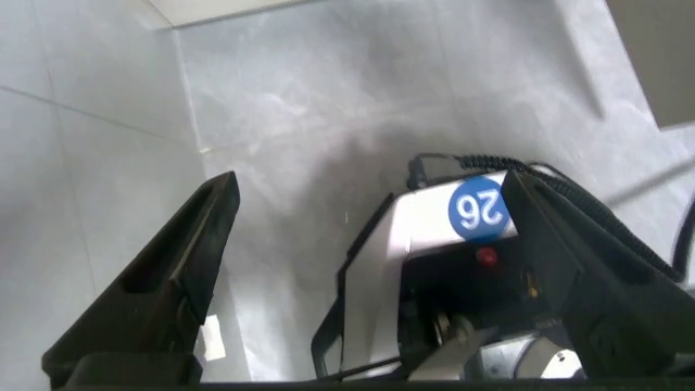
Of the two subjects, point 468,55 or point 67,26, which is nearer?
point 67,26

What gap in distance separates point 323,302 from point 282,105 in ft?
1.44

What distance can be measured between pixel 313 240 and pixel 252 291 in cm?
17.5

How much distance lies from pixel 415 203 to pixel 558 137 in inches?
19.17

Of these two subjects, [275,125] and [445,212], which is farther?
[275,125]

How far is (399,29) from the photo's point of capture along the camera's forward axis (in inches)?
30.22

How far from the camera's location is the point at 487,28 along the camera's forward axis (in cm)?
77.3

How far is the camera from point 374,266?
0.53 meters

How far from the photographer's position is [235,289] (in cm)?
77.7

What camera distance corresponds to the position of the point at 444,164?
0.78m

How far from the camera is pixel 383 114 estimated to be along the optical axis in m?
0.77

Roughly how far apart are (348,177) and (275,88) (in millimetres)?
248

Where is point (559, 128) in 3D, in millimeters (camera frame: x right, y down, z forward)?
(478, -160, 792)

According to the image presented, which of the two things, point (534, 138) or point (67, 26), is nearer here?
point (67, 26)

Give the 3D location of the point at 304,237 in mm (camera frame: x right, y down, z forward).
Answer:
(-92, 81, 775)

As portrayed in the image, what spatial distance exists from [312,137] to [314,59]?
169 mm

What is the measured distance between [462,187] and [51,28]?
626 millimetres

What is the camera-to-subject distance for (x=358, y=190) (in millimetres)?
775

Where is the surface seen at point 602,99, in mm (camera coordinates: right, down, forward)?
(575, -227, 793)

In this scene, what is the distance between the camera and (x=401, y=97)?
773mm

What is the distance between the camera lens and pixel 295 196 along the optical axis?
77.2 cm
